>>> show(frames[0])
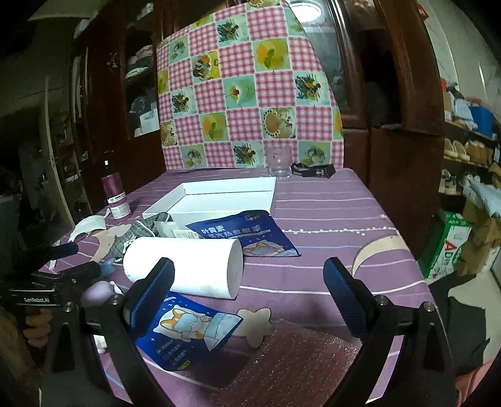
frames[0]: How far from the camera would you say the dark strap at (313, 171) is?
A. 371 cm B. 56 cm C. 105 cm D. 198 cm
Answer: B
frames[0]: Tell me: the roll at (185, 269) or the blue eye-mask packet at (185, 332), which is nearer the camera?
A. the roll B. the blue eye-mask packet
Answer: B
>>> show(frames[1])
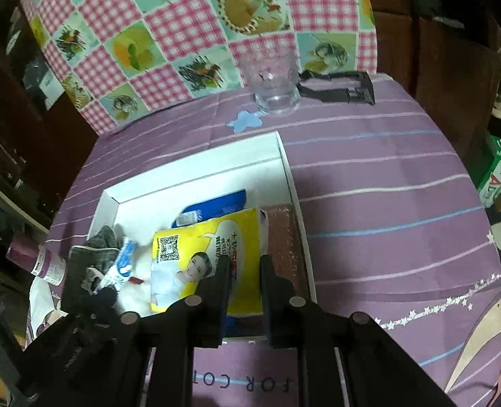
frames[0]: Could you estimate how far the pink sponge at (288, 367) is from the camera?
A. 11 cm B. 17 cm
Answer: A
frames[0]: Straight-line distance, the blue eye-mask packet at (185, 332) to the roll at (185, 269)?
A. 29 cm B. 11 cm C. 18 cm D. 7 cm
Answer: D
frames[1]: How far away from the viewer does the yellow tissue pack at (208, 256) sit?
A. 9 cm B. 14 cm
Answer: B
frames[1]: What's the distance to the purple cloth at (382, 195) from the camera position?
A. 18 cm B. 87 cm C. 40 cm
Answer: A
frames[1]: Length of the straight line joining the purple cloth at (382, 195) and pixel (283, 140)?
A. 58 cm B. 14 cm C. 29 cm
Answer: B
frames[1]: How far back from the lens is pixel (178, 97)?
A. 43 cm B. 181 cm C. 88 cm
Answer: A
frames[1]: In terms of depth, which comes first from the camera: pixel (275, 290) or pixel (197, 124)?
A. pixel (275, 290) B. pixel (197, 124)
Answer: A
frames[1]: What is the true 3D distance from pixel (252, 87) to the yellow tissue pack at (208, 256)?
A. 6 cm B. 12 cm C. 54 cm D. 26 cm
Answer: D
